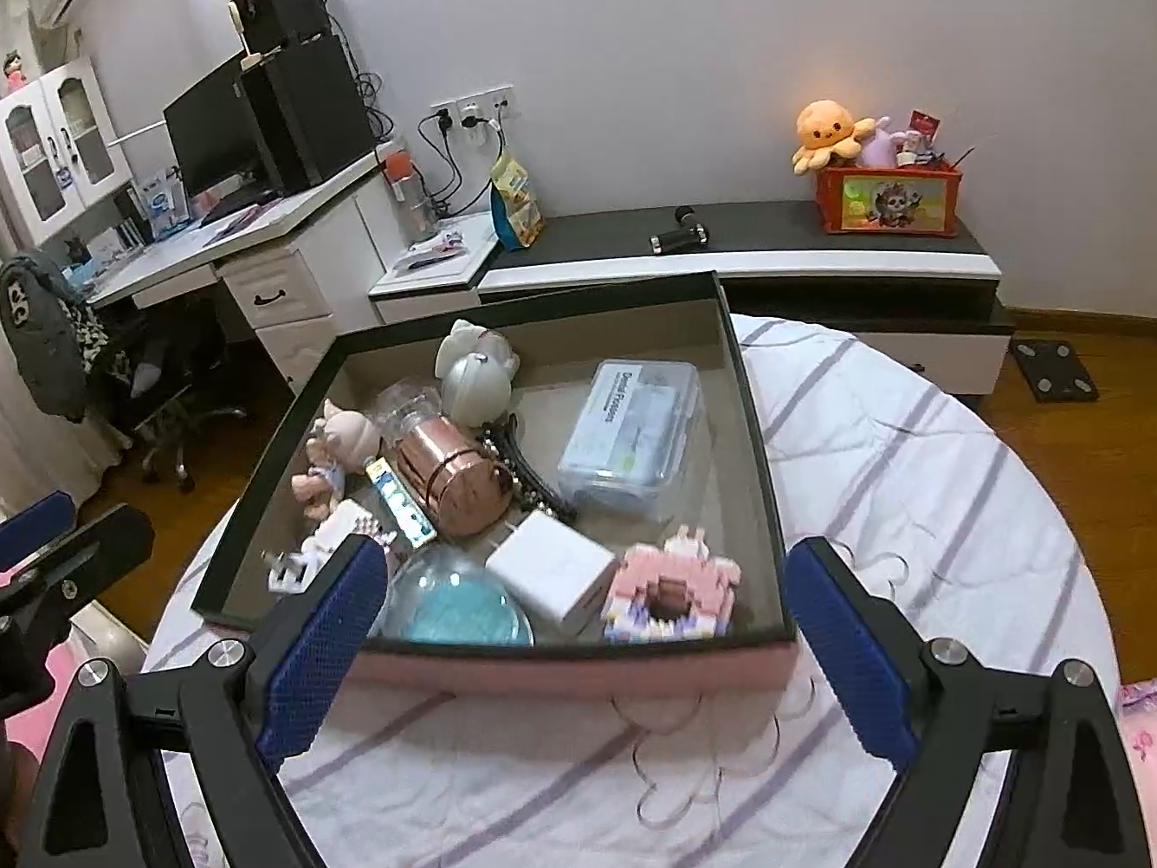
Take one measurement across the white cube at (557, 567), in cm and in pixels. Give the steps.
Real span ≈ 4.1 cm
Opposite edges: (531, 612), (578, 532)
Span in the image = √((578 - 531)² + (612 - 532)²) = 93 px
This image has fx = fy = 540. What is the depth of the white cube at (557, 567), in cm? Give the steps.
Depth = focal length × real span / span in the image = 540 × 4.1 / 93 = 23.8 cm
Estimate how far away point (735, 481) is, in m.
0.263
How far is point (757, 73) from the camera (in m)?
1.041
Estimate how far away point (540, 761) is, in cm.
18.3
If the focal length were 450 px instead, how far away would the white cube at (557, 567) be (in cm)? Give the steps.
Depth = focal length × real span / span in the image = 450 × 4.1 / 93 = 19.8 cm
